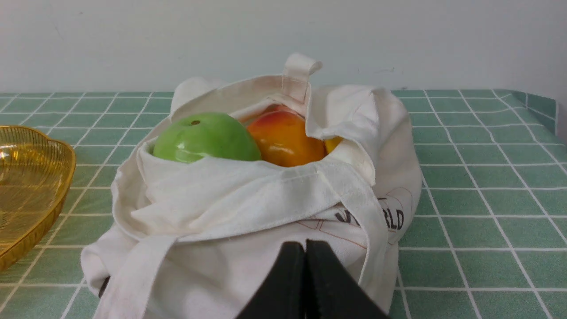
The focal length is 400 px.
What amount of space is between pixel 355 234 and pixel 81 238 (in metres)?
0.231

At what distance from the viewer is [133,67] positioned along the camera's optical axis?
56.3 centimetres

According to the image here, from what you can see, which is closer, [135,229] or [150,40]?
[135,229]

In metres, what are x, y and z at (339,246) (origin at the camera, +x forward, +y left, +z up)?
(0.234, -0.032, -0.048)

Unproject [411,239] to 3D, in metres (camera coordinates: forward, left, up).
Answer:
(0.344, -0.110, -0.065)

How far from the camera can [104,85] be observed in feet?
1.904

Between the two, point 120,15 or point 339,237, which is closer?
point 339,237

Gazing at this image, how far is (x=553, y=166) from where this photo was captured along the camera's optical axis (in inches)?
17.17

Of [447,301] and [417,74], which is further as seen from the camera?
[417,74]

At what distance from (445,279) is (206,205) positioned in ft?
0.638

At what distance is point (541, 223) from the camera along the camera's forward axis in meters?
0.364

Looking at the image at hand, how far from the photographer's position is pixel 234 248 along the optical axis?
0.766ft

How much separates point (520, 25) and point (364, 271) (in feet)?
1.524

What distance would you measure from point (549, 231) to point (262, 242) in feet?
0.911

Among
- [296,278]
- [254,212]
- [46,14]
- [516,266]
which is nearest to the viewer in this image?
[296,278]

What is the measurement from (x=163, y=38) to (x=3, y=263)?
343mm

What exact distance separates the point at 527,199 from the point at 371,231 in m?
0.242

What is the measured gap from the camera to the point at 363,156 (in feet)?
0.915

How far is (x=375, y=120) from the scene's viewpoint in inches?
12.25

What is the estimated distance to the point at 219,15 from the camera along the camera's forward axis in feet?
1.706

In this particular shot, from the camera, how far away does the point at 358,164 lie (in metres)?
0.278

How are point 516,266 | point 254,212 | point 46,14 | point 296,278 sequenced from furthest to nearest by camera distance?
point 46,14 > point 516,266 > point 254,212 > point 296,278

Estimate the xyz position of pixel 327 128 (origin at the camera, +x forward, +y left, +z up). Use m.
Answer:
(0.314, -0.034, 0.027)
